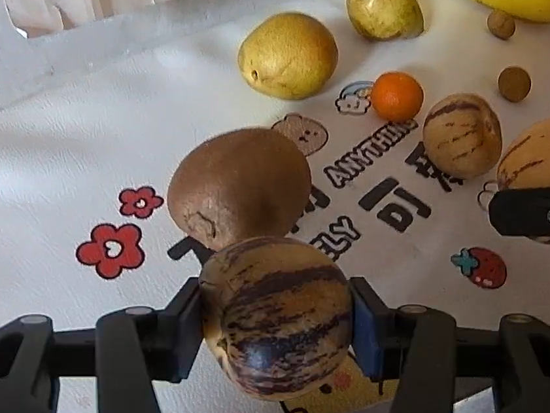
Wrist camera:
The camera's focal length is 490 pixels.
Would it be a mistake to say the small orange at (395, 98) is farther from the camera than the purple-striped melon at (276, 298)? Answer: no
The arm nudges the small orange at (395, 98) directly toward the purple-striped melon. In which image direction does the small orange at (395, 98) move, right or left? Answer: left
If you pan a magnifier upward starting at the photo's bottom edge, which of the purple-striped melon or the small orange at (395, 98) does it pass over first? Answer: the purple-striped melon
Is the list [the small orange at (395, 98), the purple-striped melon] already sorted by image x from smallest to largest, with x growing rightward? Answer: no
